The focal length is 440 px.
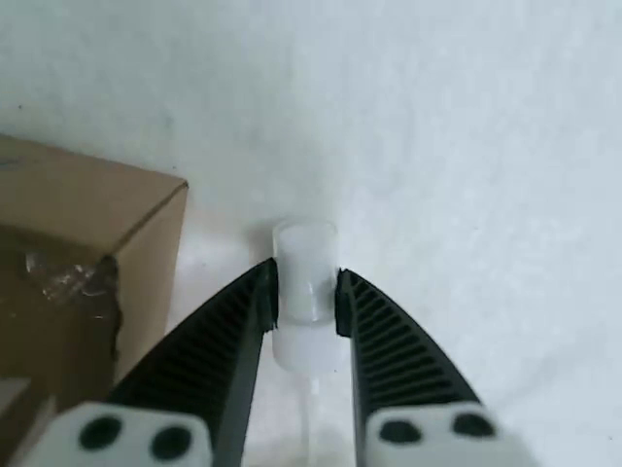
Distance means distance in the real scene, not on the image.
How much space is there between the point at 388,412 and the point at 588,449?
18.6 cm

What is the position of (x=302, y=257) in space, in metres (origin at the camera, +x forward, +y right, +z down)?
(0.137, -0.005, 0.007)

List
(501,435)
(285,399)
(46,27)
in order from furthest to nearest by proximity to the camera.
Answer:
(285,399) > (46,27) > (501,435)

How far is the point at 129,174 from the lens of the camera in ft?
0.488

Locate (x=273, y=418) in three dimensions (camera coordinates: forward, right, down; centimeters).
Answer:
(19.4, -2.0, 8.2)

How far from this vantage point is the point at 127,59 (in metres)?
0.143

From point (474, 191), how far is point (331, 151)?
0.054 meters

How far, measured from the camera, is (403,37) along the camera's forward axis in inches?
5.61

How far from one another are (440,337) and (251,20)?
0.139m

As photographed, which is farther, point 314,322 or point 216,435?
point 314,322

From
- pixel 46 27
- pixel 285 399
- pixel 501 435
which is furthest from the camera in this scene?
pixel 285 399

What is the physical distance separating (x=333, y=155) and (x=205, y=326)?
0.076 metres

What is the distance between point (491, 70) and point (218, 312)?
117 millimetres

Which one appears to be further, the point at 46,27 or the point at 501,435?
the point at 46,27

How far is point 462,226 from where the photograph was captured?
164mm

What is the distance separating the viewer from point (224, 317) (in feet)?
0.373

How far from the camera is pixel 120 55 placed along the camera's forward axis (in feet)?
0.468

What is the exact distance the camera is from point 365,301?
12.0 cm

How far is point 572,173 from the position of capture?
0.159 meters

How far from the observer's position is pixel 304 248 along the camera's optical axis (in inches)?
5.42

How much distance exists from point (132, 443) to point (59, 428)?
0.045 feet

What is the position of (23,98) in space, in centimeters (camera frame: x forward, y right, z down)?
(14.6, -9.8, -4.5)
